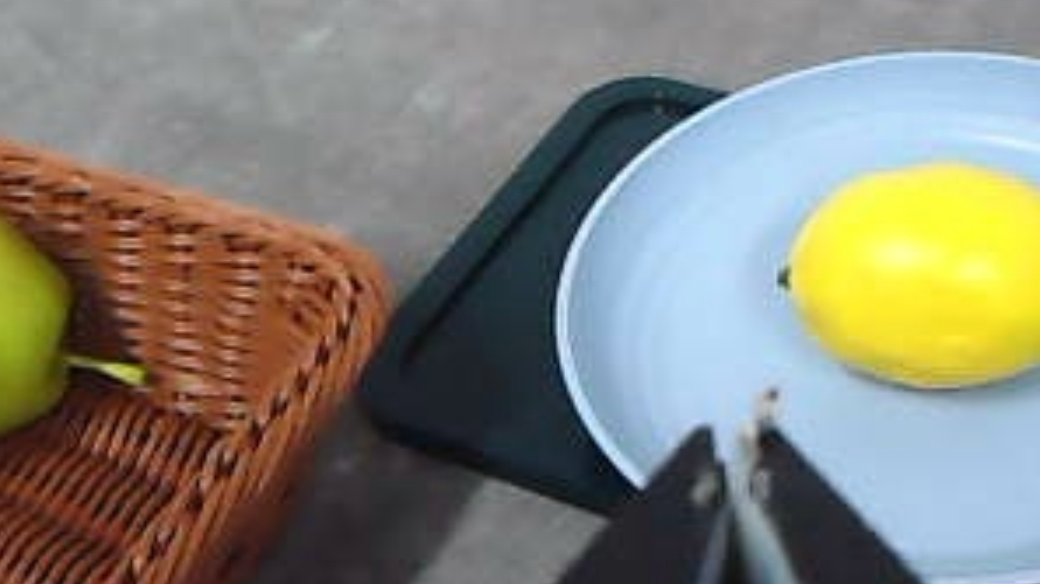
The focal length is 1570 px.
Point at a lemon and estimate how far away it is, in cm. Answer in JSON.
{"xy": [936, 274], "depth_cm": 38.5}
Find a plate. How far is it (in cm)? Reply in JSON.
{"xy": [1038, 480], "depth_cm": 39.3}
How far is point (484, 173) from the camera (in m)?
0.53
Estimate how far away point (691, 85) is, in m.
0.54
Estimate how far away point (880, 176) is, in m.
0.41
